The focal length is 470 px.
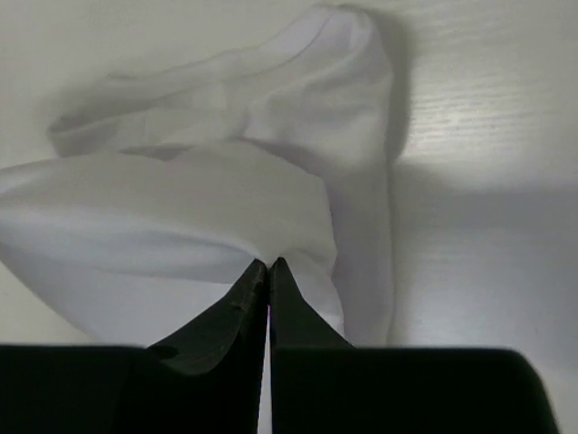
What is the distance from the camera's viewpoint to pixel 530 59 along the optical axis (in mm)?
175

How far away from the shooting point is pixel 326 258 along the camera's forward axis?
0.207m

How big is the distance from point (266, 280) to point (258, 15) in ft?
0.528

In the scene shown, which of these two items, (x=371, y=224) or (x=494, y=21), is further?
(x=371, y=224)

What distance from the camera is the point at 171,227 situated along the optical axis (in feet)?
0.599

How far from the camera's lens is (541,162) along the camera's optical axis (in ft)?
0.590

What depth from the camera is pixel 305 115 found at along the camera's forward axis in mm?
217

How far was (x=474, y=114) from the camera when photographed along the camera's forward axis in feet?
0.620

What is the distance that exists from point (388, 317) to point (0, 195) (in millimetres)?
200

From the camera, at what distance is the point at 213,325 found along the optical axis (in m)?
0.091

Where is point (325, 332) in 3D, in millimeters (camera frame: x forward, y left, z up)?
(88, -7, -22)

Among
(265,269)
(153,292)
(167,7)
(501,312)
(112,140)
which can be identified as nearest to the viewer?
(265,269)

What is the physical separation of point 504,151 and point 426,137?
3.2 centimetres

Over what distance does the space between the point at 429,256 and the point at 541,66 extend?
0.295 ft

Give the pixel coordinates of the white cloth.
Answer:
(171, 212)

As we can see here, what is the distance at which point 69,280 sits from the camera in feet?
0.846

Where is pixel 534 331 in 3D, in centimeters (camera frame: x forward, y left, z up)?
(19.5, -10.4, -4.8)

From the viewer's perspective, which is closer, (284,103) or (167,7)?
(284,103)
